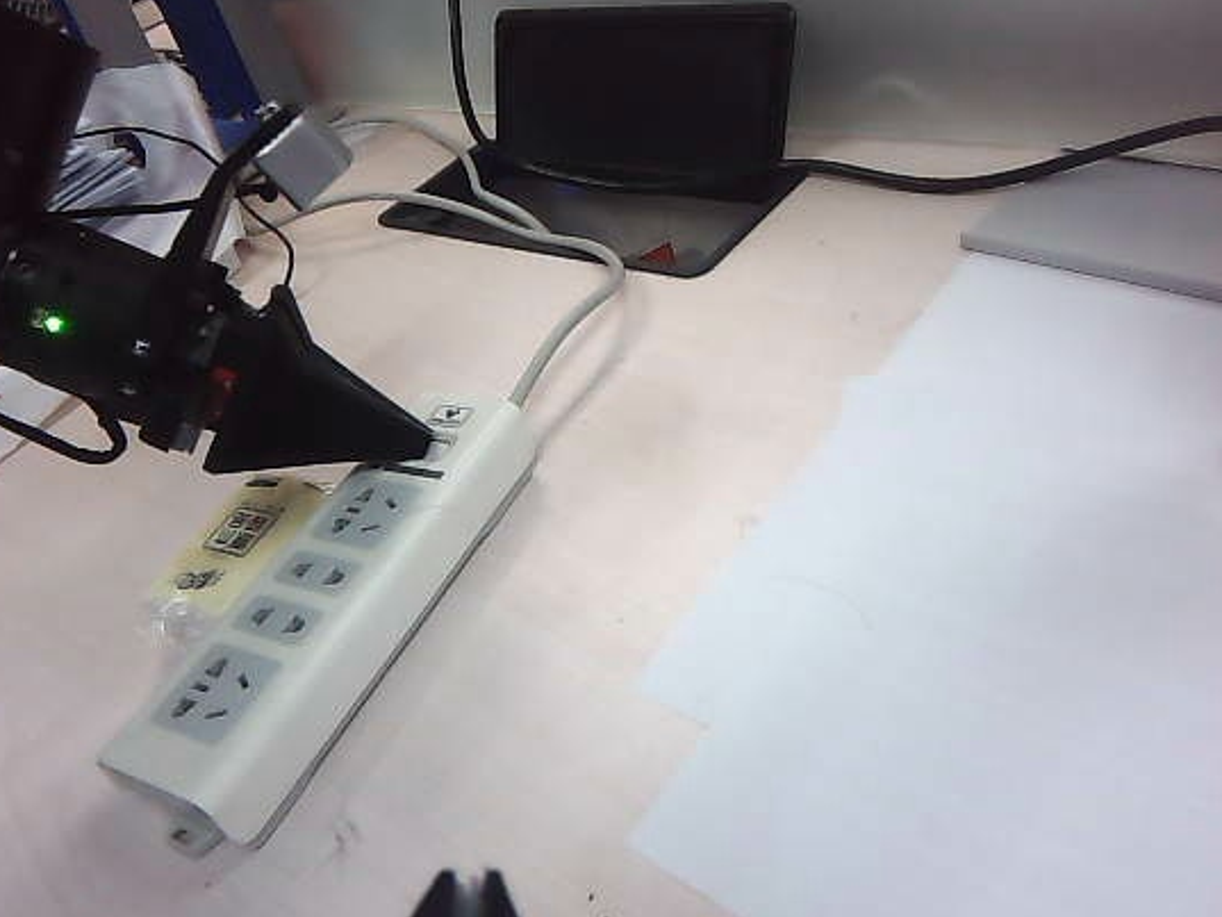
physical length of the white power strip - 7.6 inches
